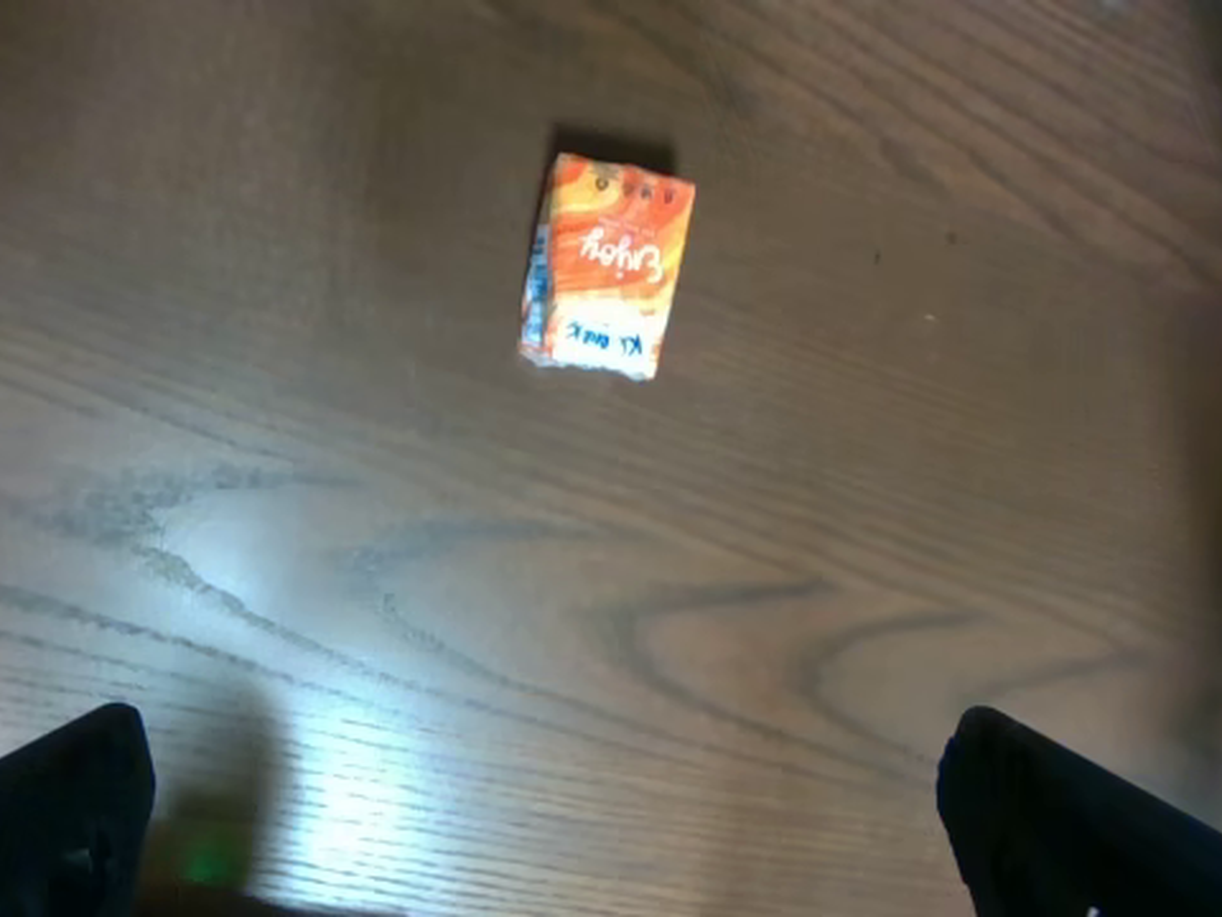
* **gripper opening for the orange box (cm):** 5
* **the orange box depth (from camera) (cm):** 30
